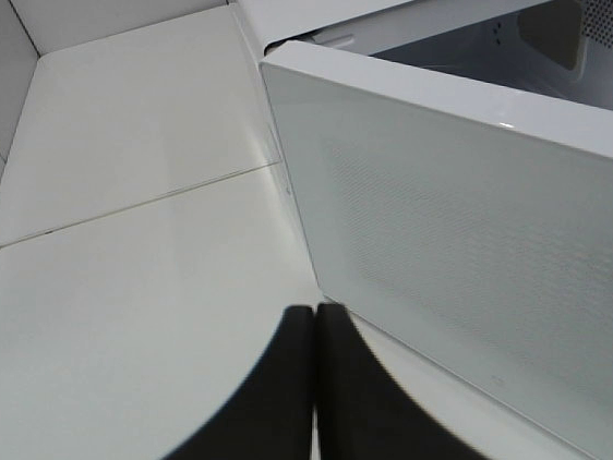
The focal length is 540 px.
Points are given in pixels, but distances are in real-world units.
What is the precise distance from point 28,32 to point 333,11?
964 mm

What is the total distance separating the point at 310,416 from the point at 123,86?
98.2 cm

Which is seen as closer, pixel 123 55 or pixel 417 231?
pixel 417 231

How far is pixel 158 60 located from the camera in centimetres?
101.7

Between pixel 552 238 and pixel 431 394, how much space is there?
0.211 m

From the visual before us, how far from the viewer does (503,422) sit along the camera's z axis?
16.12 inches

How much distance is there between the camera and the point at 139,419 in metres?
0.474

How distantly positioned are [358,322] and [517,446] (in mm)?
163

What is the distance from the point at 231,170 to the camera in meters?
0.714

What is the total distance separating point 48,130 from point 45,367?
501mm

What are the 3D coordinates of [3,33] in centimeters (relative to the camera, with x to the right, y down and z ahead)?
(-54.7, -35.6, 97.3)

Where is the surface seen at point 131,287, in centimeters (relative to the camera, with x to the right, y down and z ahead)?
(-19.0, 6.2, 59.2)

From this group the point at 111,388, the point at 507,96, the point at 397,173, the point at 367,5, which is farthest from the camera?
the point at 111,388

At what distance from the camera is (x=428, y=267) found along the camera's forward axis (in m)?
0.365

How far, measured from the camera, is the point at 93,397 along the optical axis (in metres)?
0.500

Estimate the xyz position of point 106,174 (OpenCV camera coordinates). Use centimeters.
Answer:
(-28.3, -7.8, 76.5)

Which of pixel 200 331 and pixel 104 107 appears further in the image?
pixel 104 107

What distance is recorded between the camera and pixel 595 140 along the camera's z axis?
227 millimetres

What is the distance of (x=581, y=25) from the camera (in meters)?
0.512

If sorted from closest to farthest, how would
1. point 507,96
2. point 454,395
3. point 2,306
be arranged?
point 507,96 → point 454,395 → point 2,306

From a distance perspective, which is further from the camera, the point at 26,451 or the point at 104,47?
the point at 104,47

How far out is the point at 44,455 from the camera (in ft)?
1.535

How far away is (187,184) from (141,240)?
0.104 m
